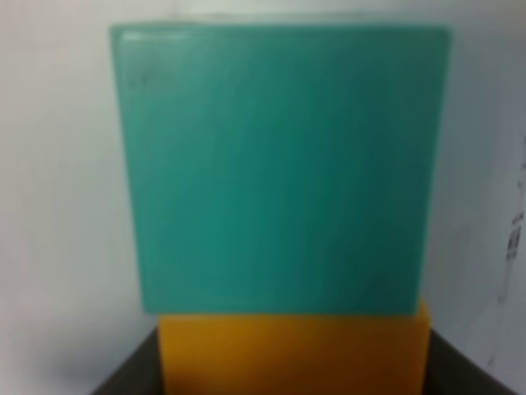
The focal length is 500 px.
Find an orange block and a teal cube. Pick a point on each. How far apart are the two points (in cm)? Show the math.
Orange block: at (212, 354), depth: about 9.3 cm
Teal cube: at (280, 140), depth: about 7.8 cm
Difference across the image: about 4.0 cm
Depth difference = 9.3 - 7.8 = 1.5 cm
Total distance = sqrt(difference across the image^2 + depth difference^2) = sqrt(4.0^2 + 1.5^2) = 4.3 cm
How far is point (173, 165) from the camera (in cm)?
8.0
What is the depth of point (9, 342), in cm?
13.9
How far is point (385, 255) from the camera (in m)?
0.09
